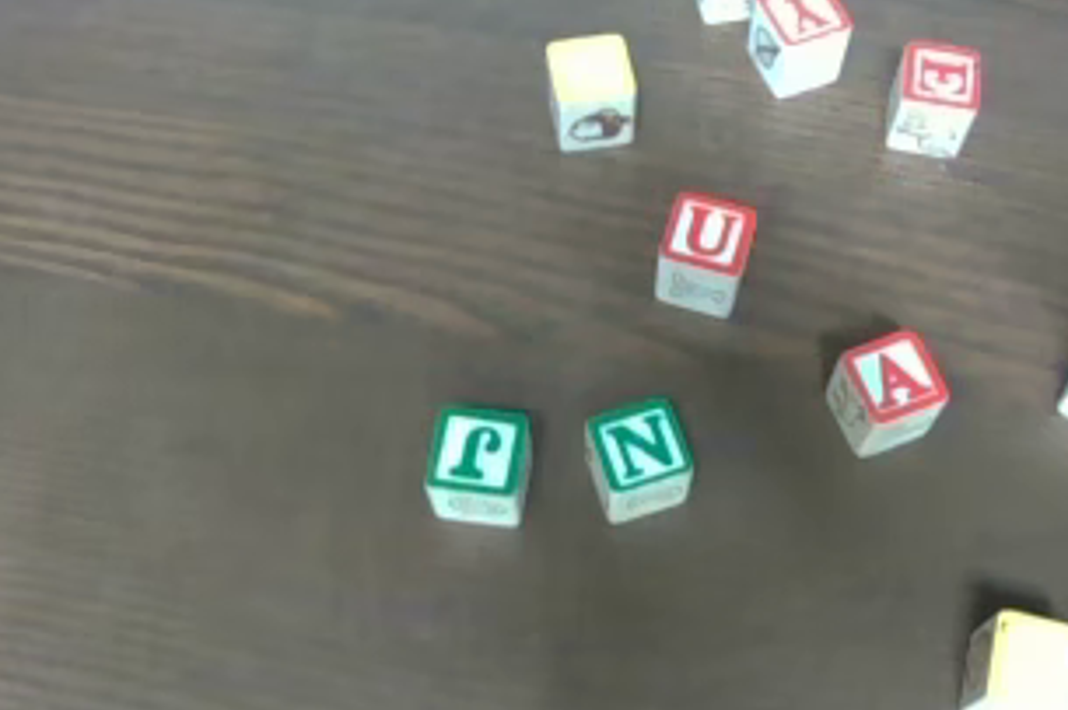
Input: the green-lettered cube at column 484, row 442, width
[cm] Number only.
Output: 3.1
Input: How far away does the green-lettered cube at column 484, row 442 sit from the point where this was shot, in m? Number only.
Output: 0.375
